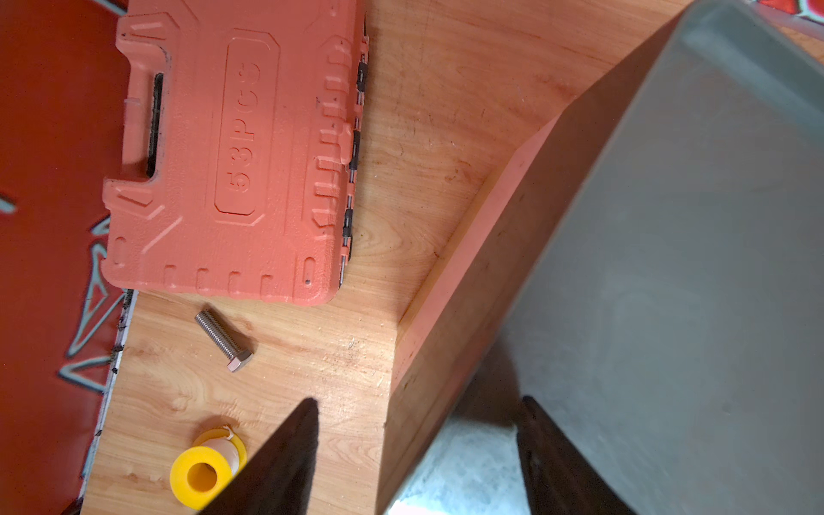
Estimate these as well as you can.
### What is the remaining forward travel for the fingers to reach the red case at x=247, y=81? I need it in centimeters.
20.7 centimetres.

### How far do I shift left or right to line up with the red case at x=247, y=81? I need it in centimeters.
13.8 centimetres to the left.

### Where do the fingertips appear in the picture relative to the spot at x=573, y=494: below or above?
Above.

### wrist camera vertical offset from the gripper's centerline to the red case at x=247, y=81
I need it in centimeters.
9.7 centimetres up.

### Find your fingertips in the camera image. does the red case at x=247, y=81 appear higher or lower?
Higher.

